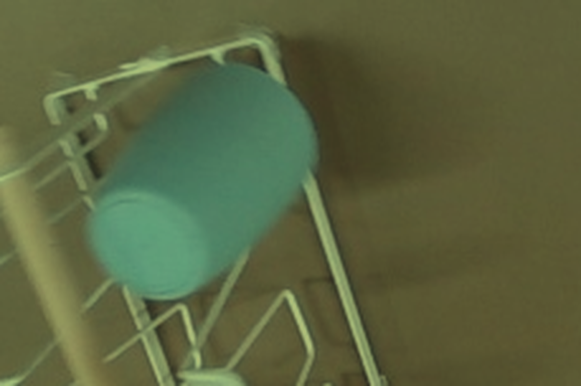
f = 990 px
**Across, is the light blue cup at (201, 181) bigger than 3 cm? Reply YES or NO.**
YES

